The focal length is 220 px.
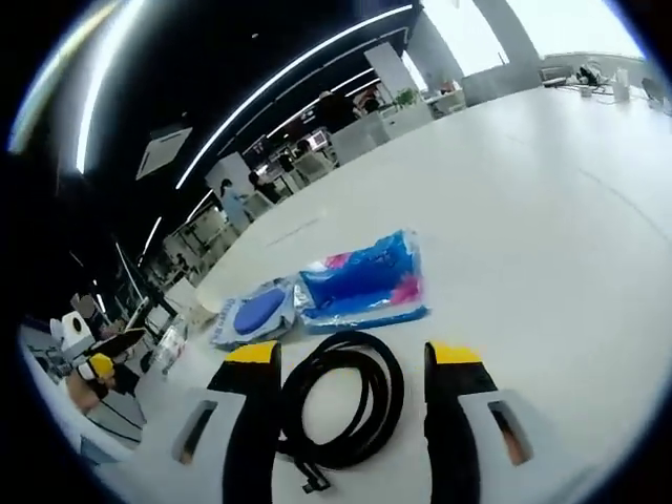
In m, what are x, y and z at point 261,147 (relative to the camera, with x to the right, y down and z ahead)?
(-1.496, -1.670, 3.357)

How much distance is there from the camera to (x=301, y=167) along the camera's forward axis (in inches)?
115.28

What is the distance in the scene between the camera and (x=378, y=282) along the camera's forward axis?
0.660 feet

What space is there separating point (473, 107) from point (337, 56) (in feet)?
17.042

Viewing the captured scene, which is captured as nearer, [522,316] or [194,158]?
[522,316]

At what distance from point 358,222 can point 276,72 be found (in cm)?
431.5

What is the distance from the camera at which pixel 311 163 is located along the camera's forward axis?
2828 millimetres

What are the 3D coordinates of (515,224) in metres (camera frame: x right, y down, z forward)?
(0.159, -0.019, 0.169)

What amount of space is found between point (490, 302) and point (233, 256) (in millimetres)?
870

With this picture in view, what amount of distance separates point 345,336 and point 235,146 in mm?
6230

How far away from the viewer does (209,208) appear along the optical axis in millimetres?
4763

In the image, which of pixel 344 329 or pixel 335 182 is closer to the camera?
pixel 344 329

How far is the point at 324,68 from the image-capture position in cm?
438.7

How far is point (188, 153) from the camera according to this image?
3386 millimetres

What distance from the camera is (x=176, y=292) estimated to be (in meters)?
1.748

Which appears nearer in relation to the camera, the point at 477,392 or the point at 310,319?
the point at 477,392

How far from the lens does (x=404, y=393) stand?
11.5 cm

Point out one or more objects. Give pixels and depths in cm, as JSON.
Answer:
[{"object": "packets", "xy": [363, 281], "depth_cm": 20.7}, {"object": "coil", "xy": [342, 410], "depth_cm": 12.5}]
